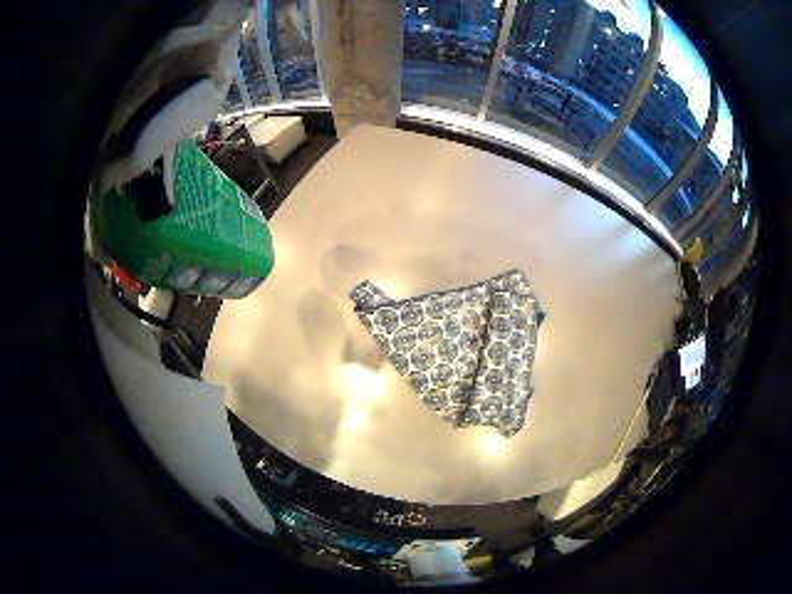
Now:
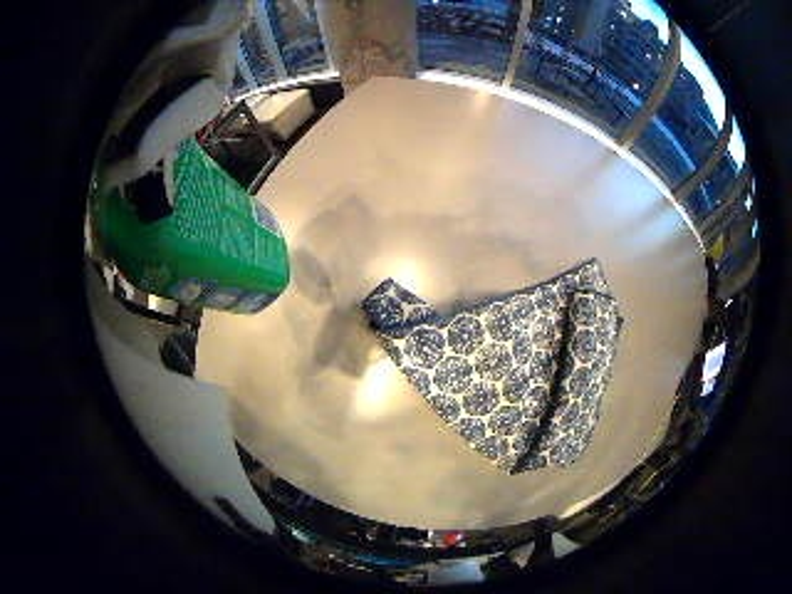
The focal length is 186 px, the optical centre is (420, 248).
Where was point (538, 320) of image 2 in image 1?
[466, 310]
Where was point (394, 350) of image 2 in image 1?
[368, 322]
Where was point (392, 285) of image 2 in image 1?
[368, 284]
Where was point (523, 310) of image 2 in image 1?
[454, 302]
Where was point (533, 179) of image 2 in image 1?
[472, 213]
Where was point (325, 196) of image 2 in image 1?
[324, 227]
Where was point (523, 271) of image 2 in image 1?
[456, 277]
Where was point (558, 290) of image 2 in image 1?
[484, 291]
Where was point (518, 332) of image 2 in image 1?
[449, 315]
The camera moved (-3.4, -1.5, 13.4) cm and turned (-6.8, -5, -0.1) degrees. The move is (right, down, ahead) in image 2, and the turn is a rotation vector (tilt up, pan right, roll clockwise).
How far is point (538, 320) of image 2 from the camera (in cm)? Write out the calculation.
Match in image 1: (466, 310)
Lens distortion: too large to triangulate
Depth ≈ 20.1 cm
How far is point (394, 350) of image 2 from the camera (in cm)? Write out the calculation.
Match in image 1: (368, 322)
Lens distortion: too large to triangulate
Depth ≈ 16.7 cm
